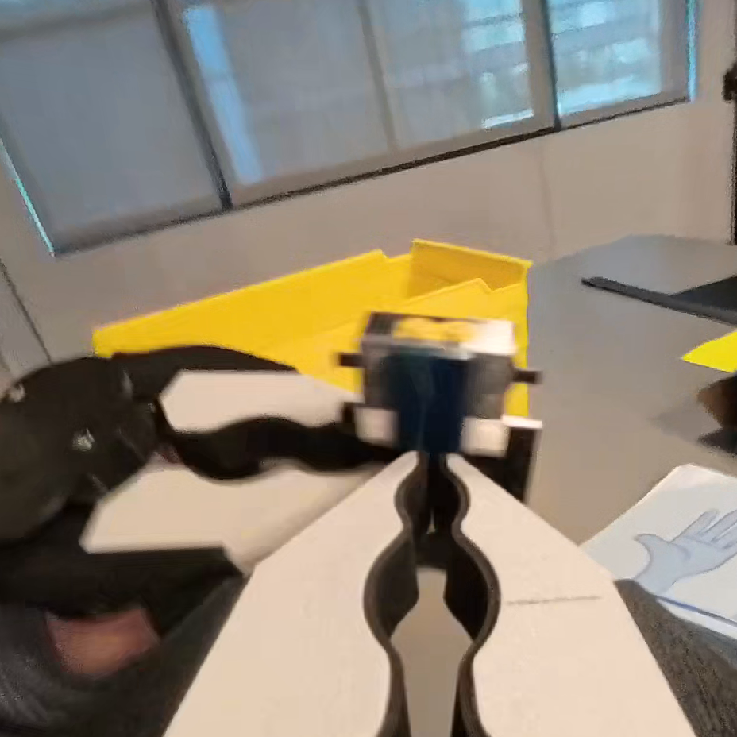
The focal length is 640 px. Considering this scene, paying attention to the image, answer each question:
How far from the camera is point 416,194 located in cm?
309.3

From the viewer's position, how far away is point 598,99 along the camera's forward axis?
3.27m

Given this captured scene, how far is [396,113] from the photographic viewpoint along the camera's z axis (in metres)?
3.09

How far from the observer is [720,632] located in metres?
0.20

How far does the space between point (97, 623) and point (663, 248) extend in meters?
0.79

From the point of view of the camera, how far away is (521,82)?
3179 mm

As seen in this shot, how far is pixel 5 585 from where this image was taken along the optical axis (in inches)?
6.51

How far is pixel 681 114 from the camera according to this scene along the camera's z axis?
3295 mm

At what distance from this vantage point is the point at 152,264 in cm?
291.6

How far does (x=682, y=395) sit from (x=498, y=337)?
33.8cm

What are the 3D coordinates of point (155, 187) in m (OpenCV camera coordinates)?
(-0.829, -0.672, 2.922)

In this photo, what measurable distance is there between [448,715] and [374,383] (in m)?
0.15

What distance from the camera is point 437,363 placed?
0.425ft

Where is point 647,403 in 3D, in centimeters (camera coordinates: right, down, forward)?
(18.8, 2.5, 41.5)

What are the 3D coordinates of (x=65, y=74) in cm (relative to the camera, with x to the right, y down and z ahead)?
(-107.8, -101.4, 279.3)
